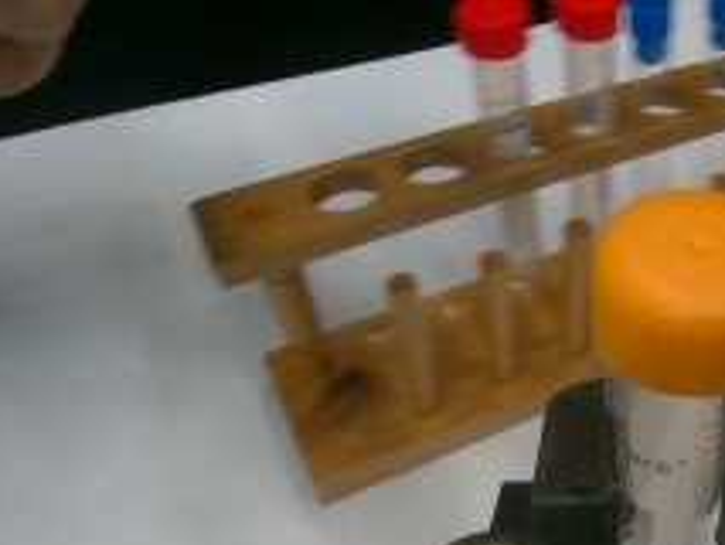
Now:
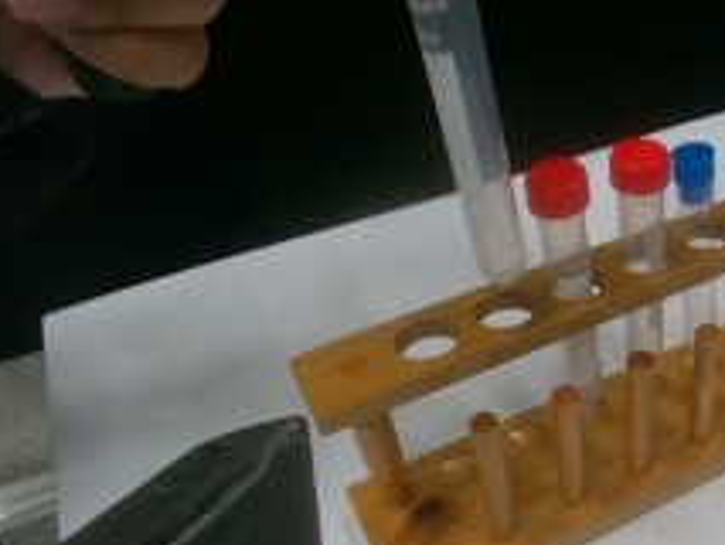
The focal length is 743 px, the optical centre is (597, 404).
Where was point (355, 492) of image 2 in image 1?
[272, 359]
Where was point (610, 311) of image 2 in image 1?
[550, 175]
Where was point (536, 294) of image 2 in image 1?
[468, 151]
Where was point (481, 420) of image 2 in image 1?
[398, 281]
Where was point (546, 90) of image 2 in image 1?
out of view
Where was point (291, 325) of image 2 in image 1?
[214, 183]
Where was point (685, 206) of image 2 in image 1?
[639, 63]
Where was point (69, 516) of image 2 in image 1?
out of view
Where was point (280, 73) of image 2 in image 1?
out of view
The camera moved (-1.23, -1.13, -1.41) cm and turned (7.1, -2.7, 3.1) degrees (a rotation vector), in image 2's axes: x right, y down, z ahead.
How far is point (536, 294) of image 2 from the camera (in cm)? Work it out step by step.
Same point in image 1: (468, 151)
Lens distortion: small
Corrected for the turn = (468, 151) rotated by (-7.1, 2.7, -3.1) degrees = (497, 258)
Disparity in x = 497 - 536 = -39 px
Pixels from centre = 497 - 597 = -100 px
Depth = (focal length * move right - pixels from centre * move ahead) / disparity = (743 * (-1.23) - (-100) * (-1.41)) / (-39) = (-913.89 - 141) / (-39) = -1054.89 / (-39) = 27.0 cm
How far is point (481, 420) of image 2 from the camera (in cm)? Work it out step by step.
Same point in image 1: (398, 281)
Lens distortion: small
Corrected for the turn = (398, 281) rotated by (-7.1, 2.7, -3.1) degrees = (433, 385)
Disparity in x = 433 - 481 = -48 px
Pixels from centre = 433 - 597 = -164 px
Depth = (focal length * move right - pixels from centre * move ahead) / disparity = (743 * (-1.23) - (-164) * (-1.41)) / (-48) = (-913.89 - 231.24) / (-48) = -1145.13 / (-48) = 23.9 cm
